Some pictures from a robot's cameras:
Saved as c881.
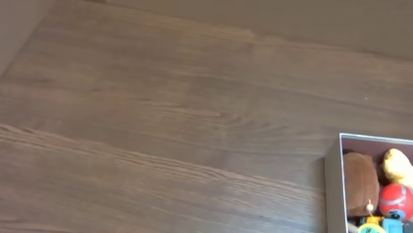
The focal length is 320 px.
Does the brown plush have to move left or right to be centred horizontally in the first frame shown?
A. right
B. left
B.

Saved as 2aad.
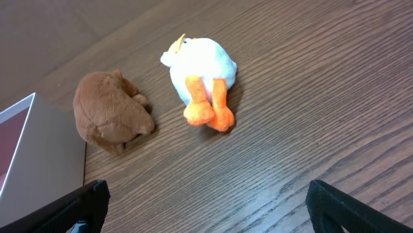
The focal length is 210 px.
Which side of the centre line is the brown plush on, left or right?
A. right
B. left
B.

